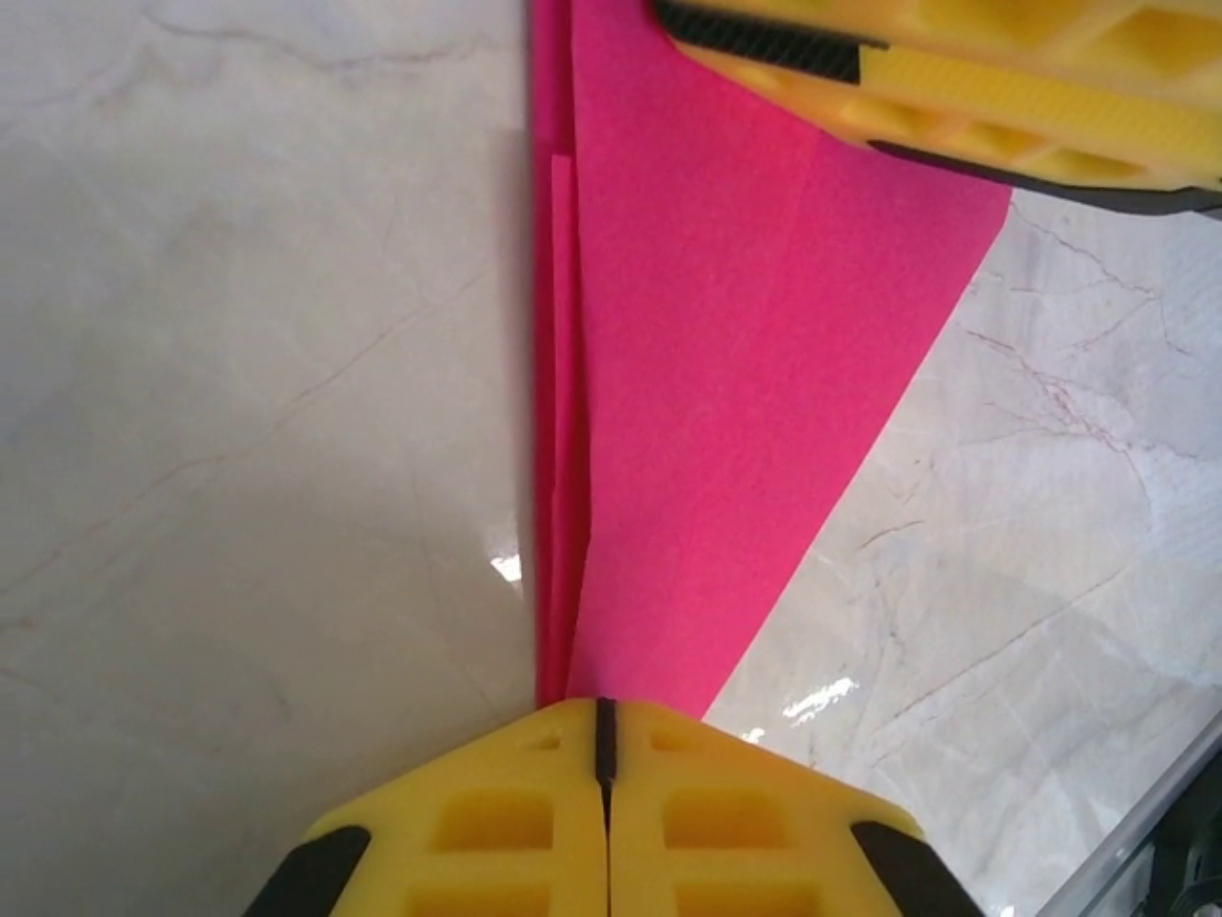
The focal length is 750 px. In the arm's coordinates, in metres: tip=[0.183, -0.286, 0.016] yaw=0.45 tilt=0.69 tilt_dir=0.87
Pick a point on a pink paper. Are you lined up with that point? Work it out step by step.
Pink paper: pixel (774, 268)
Going straight down, the gripper lands at: (590, 732)
Error right in the picture ≈ 0.027 m
Error up in the picture ≈ 0.058 m
Picture right, in the arm's axes = (cos(yaw), sin(yaw)) = (cos(0.45), sin(0.45)) = (0.900, 0.435)
Picture up, in the arm's axes = (-sin(yaw), cos(yaw)) = (-0.435, 0.900)
Move = error right × picture right + error up × picture up = 0.027 × (0.900, 0.435) + 0.058 × (-0.435, 0.900) = (-0.001, 0.064) m
Target = tip + move = (0.183, -0.286) + (-0.001, 0.064) = (0.182, -0.222) m
Distance to move = √((-0.001)² + 0.064²) = 0.064 m
Lined up (within 0.02 m)? 0.064 ≥ 0.02, so no
